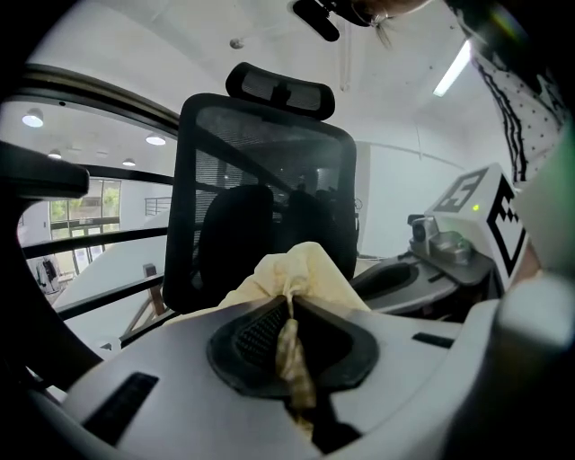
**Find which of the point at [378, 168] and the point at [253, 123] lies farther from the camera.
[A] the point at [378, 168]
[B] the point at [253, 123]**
A

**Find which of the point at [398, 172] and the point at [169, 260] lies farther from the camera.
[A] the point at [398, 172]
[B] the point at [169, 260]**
A

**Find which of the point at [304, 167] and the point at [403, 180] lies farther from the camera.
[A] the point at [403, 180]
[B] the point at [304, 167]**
A

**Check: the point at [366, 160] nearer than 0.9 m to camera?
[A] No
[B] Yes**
A

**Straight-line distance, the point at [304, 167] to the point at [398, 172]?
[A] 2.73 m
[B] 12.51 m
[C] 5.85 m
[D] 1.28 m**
A

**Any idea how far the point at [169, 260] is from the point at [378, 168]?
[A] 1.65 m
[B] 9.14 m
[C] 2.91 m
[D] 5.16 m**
C

